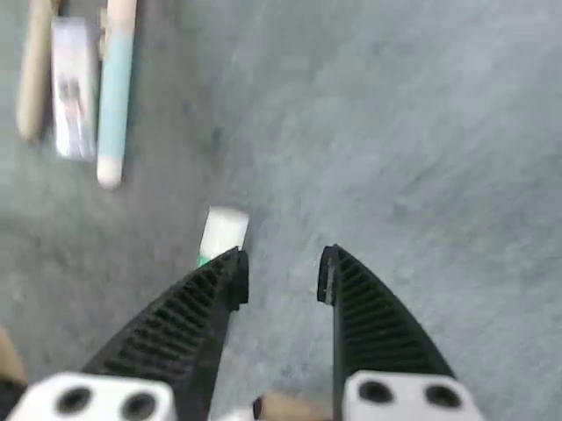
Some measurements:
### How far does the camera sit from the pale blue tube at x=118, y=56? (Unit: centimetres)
16.8 cm.

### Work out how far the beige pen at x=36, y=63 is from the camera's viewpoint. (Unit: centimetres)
17.4 cm.

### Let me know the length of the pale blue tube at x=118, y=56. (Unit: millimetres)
70 mm.

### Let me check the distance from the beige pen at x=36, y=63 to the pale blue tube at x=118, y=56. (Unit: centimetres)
3.9 cm.

